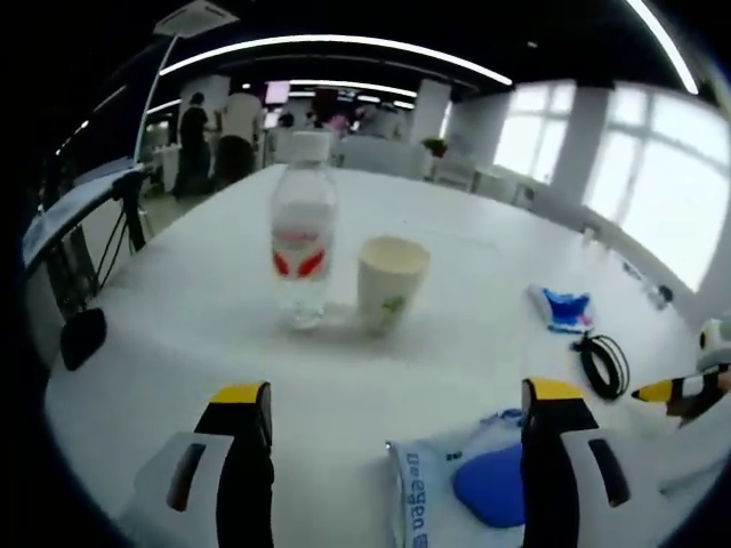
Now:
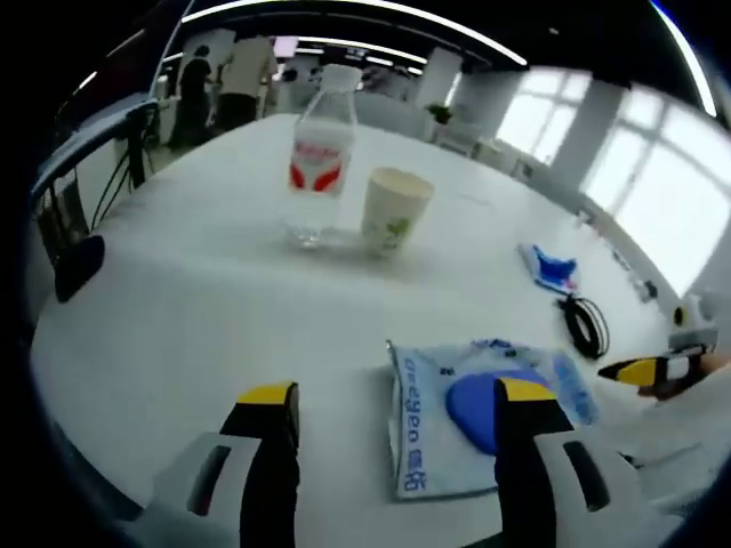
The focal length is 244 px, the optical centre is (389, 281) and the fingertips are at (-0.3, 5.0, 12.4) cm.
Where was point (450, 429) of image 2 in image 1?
[459, 511]
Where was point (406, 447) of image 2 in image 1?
[410, 536]
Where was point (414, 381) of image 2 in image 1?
[417, 475]
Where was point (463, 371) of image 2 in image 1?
[470, 453]
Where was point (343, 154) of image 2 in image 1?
[323, 236]
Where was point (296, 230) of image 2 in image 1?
[290, 311]
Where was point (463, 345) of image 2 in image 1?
[470, 424]
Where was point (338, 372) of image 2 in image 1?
[339, 466]
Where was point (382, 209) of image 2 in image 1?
[375, 289]
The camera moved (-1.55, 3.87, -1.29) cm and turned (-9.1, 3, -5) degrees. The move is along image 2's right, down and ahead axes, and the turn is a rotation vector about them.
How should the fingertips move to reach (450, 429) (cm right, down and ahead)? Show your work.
In image 1: (459, 511)
Lens distortion: too large to triangulate
Depth by eye: about 14.0 cm
Right of the camera: about 4.2 cm
Down from the camera: about 10.2 cm
Offset = (right, down, depth) - fingertips = (4.2, 10.2, 14.0) - (-0.3, 5.0, 12.4) = (4.5, 5.2, 1.6) cm
Would closing now pinch that exact spot? no
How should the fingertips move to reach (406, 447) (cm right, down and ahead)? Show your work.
In image 1: (410, 536)
Lens distortion: too large to triangulate
Depth by eye: about 12.1 cm
Right of the camera: about 1.0 cm
Down from the camera: about 10.0 cm
Offset = (right, down, depth) - fingertips = (1.0, 10.0, 12.1) - (-0.3, 5.0, 12.4) = (1.3, 5.0, -0.3) cm
Would closing now pinch that exact spot? no
